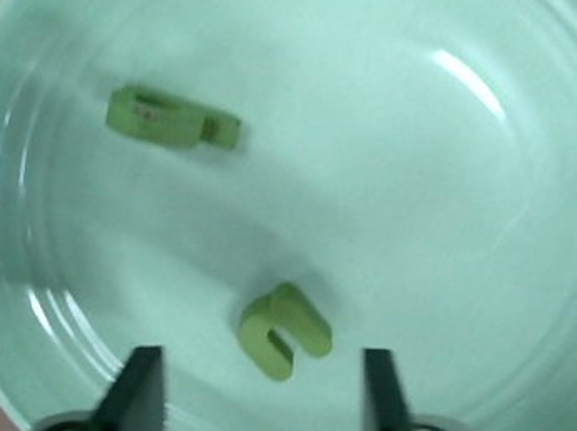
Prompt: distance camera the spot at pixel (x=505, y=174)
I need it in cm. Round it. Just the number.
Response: 18

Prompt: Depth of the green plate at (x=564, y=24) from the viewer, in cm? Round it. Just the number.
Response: 15

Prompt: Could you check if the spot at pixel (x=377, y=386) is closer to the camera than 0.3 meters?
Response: yep

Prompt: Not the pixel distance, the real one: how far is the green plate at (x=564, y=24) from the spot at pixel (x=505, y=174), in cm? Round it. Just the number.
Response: 4

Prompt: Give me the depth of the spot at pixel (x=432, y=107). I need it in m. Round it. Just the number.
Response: 0.17

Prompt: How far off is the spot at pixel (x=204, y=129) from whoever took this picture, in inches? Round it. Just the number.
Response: 6

